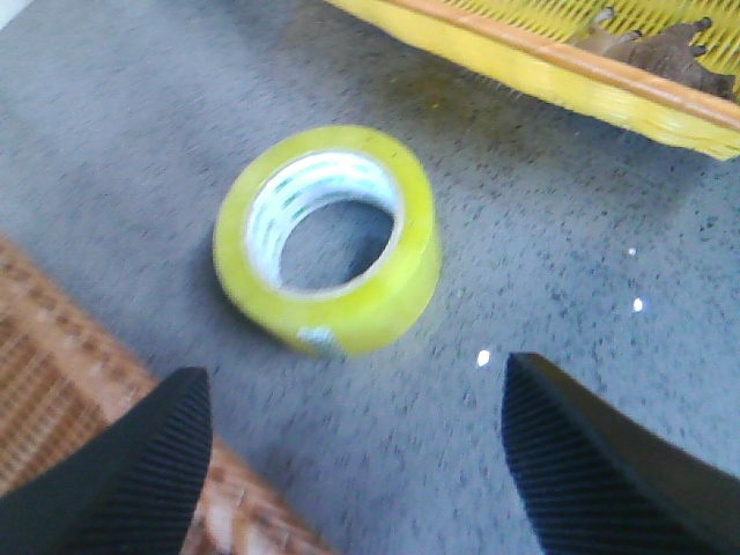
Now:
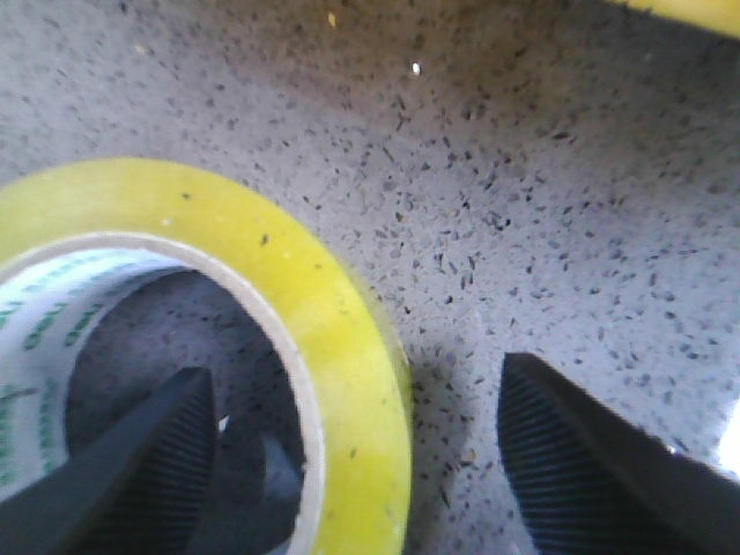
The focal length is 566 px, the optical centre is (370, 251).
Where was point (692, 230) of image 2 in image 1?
[585, 205]
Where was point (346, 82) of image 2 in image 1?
[436, 131]
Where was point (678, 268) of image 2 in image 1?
[575, 221]
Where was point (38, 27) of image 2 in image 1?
[302, 97]
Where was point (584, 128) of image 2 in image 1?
[542, 159]
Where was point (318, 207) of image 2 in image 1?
hidden
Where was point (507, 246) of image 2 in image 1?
[497, 204]
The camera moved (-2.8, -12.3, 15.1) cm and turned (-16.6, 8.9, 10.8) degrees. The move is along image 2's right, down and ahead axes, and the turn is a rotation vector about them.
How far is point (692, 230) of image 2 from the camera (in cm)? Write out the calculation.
Same point in image 1: (585, 205)
Lens distortion: small
With the camera's turn undone = (585, 205) rotated by (16.6, -8.9, -10.8) degrees = (473, 4)
Shift in y = 4 - 230 = -226 px
Pixels from centre = 4 - 251 = -247 px
Depth = (focal length * move down - pixels from centre * move ahead) / shift = (566 * (-12.3) - (-247) * 15.1) / (-226) = (-6961.8 - (-3729.7)) / (-226) = -3232.1 / (-226) = 14.3 cm
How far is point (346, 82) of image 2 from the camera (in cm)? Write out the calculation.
Same point in image 1: (436, 131)
Lens distortion: small
With the camera's turn undone = (436, 131) rotated by (16.6, -8.9, -10.8) degrees = (307, -59)
Shift in y = -59 - 82 = -141 px
Pixels from centre = -59 - 251 = -310 px
Depth = (focal length * move down - pixels from centre * move ahead) / shift = (566 * (-12.3) - (-310) * 15.1) / (-141) = (-6961.8 - (-4681)) / (-141) = -2280.8 / (-141) = 16.2 cm
